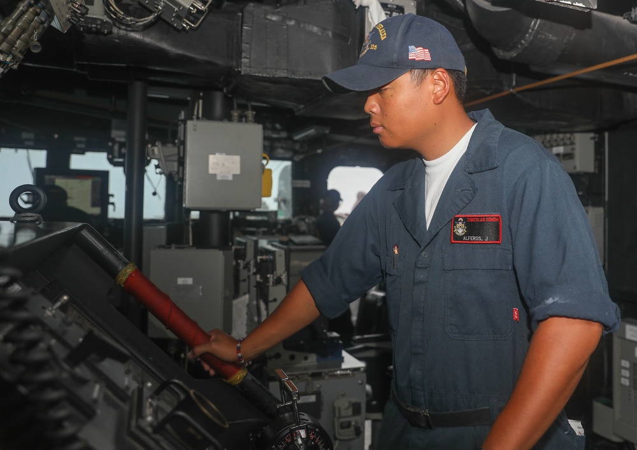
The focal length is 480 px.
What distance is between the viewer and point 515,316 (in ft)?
3.56

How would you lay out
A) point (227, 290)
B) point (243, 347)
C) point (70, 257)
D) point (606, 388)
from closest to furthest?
1. point (70, 257)
2. point (243, 347)
3. point (227, 290)
4. point (606, 388)

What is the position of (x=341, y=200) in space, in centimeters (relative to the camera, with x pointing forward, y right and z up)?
(592, 29, 30)

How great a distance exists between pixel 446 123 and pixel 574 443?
81 centimetres

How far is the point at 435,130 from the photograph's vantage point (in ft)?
3.94

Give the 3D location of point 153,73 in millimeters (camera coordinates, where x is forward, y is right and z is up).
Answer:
(2469, -856, 785)

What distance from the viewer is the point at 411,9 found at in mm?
2404

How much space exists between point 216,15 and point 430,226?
174 cm

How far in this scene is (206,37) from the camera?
2318 mm

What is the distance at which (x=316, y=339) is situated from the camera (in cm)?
253

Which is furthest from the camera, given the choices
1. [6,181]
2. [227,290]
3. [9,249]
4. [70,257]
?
[6,181]

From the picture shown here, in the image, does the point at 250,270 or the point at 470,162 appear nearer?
the point at 470,162

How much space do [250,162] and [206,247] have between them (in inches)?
21.7

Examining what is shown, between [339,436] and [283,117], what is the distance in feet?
12.3

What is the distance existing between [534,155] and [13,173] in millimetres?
5950

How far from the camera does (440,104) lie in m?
1.19

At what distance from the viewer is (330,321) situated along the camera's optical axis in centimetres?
431

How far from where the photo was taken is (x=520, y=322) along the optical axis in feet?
3.58

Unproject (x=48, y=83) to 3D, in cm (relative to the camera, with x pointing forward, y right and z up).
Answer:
(401, -227, 119)

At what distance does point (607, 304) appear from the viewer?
0.88 m

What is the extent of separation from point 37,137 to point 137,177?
359 centimetres

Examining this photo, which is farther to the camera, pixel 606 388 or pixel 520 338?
pixel 606 388

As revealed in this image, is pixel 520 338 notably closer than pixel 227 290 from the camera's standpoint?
Yes
